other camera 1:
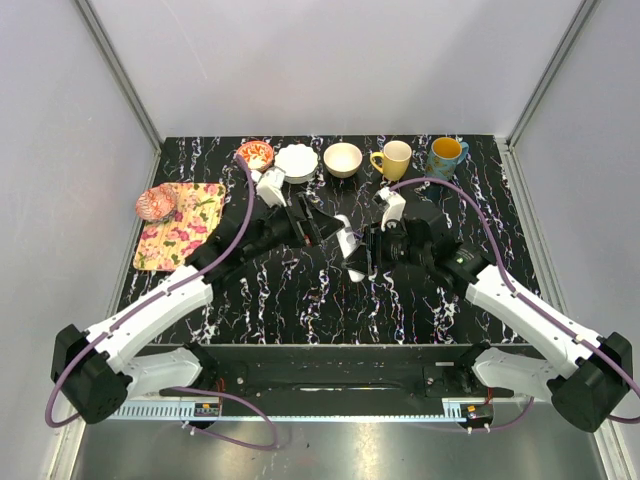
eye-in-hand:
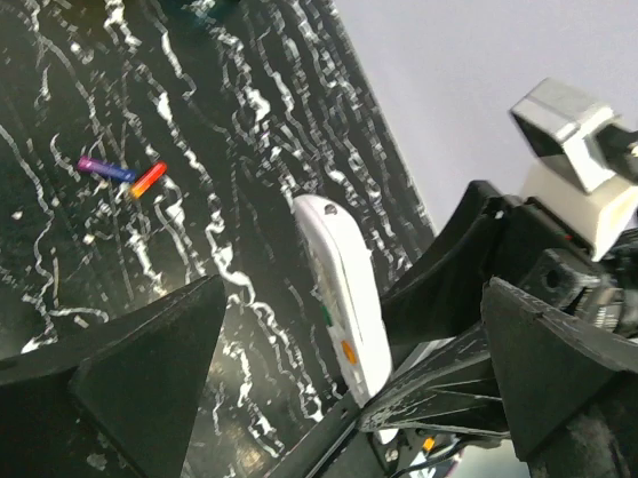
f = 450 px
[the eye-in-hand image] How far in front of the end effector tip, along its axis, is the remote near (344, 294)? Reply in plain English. That'd be 1cm.
